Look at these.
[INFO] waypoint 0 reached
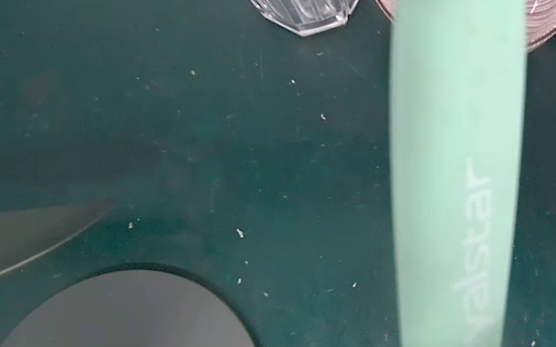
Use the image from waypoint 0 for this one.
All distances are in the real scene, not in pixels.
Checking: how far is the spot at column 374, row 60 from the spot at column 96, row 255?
Somewhere around 18.0 cm.

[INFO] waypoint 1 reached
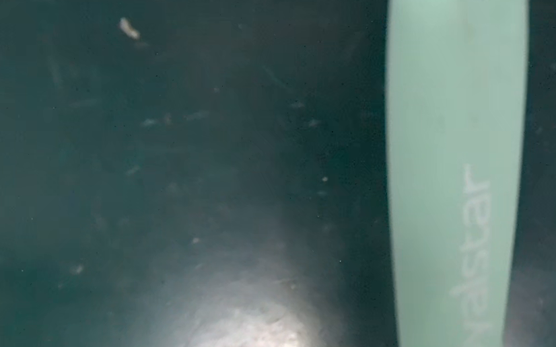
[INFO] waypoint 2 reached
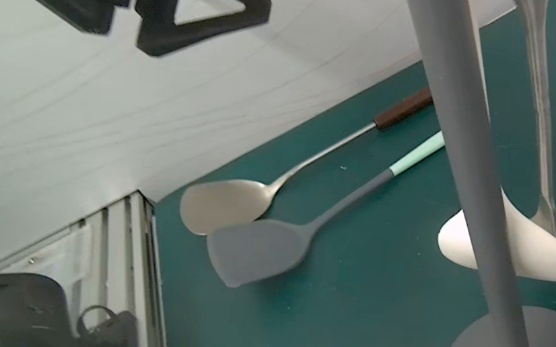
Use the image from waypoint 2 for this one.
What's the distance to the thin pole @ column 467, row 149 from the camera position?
Roughly 16.4 cm from the viewpoint.

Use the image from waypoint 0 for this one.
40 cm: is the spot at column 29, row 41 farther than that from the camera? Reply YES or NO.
NO

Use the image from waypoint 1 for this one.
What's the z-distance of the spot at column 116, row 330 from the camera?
11.5 cm from the camera.

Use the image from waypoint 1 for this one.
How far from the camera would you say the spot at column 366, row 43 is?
8.8 cm or so.

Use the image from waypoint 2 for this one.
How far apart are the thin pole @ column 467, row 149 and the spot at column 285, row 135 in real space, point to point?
The distance is about 53.6 cm.

